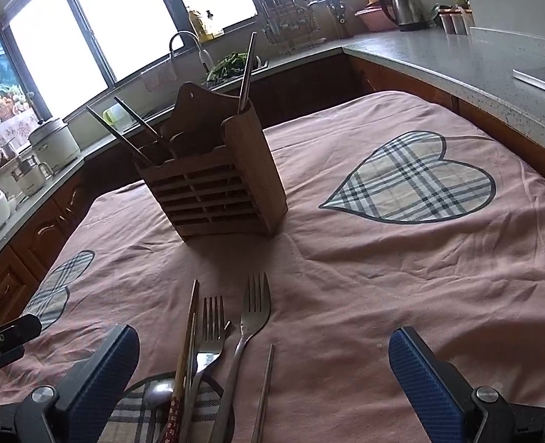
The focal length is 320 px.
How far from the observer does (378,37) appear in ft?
3.827

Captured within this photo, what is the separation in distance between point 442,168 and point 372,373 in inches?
9.82

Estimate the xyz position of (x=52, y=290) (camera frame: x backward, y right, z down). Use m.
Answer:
(-0.451, -0.383, 0.116)

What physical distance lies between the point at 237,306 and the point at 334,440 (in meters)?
0.154

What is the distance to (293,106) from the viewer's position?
137.4 centimetres

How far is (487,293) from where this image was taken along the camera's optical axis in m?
0.181

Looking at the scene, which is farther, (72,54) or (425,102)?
(72,54)

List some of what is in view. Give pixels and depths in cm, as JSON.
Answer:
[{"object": "single metal chopstick", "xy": [256, 441], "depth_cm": 17.2}, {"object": "red-patterned chopstick", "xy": [178, 400], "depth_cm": 20.7}, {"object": "wooden caddy", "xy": [211, 188], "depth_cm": 34.2}]

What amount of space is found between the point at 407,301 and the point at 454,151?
0.765ft

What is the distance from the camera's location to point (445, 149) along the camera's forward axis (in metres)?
0.352

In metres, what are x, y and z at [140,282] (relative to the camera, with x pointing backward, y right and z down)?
(-0.369, -0.164, 0.075)

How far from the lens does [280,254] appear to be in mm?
323

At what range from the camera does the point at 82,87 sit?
76.88 inches

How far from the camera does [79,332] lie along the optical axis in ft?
1.066

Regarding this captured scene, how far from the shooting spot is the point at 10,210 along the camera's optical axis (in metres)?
1.180

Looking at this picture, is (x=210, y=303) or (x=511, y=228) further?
(x=210, y=303)

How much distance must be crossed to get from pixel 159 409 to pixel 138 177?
1.524 meters

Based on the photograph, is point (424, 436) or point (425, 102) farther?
point (425, 102)
